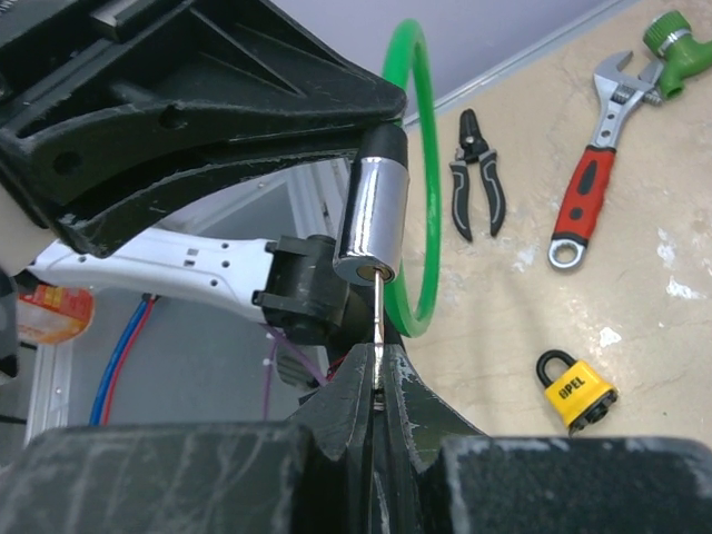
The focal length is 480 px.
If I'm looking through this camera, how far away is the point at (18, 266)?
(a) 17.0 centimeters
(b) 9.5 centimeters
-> a
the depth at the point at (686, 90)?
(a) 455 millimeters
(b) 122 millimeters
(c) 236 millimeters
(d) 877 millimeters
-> a
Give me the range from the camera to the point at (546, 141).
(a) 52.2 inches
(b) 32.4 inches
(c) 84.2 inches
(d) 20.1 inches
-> d
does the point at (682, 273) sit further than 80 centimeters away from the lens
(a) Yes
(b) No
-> b
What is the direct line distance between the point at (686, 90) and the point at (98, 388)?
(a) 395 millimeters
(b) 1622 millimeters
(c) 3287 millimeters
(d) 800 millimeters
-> d
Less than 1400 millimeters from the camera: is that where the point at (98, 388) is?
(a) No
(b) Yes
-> b
